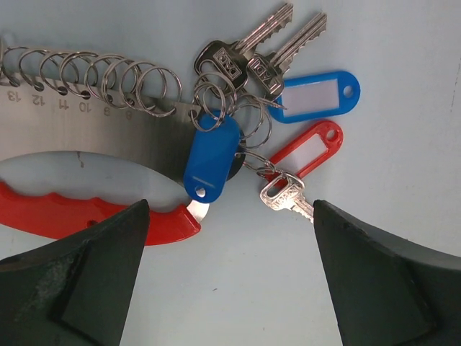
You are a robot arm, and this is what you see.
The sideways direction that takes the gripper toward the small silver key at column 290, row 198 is right.
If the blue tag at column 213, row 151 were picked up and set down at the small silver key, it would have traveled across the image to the right.
